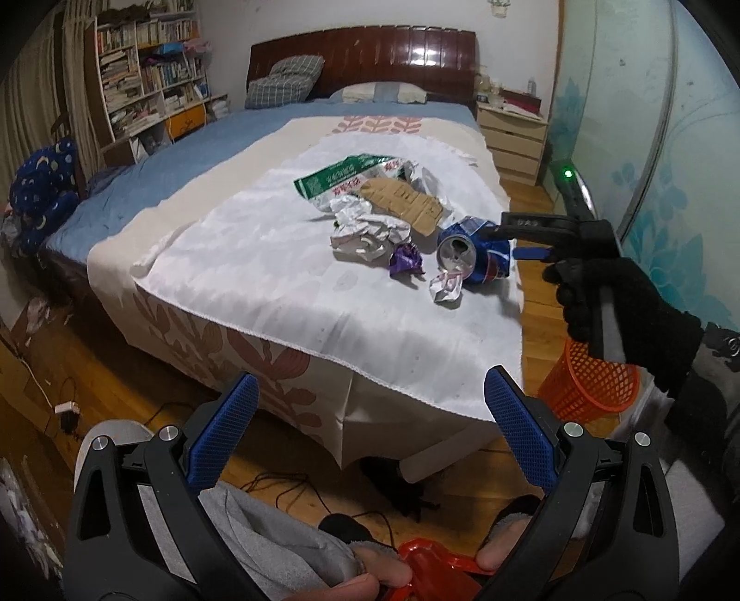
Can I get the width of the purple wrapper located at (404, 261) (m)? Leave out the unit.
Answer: 0.039
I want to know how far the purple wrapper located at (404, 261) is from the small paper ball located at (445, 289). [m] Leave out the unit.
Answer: 0.052
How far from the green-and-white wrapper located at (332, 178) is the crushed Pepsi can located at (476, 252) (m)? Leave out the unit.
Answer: 0.255
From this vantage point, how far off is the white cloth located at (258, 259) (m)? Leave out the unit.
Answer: 0.345
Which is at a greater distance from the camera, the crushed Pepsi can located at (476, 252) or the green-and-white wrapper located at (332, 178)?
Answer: green-and-white wrapper
